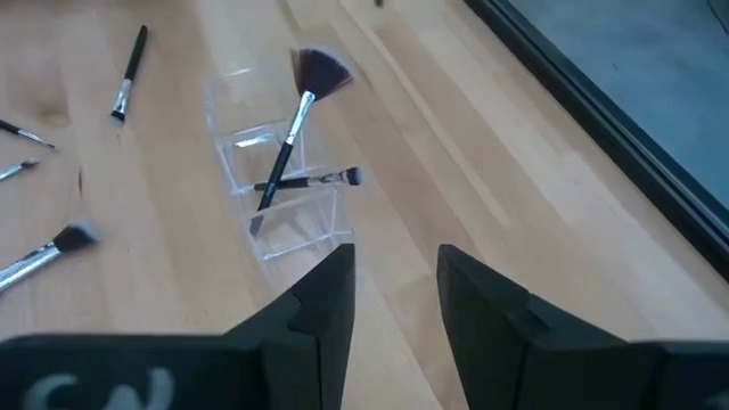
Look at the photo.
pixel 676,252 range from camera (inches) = 12.9
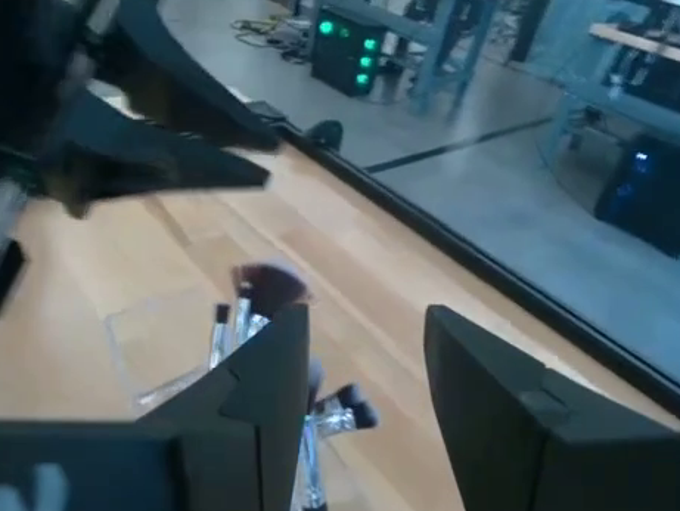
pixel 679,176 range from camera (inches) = 104.2
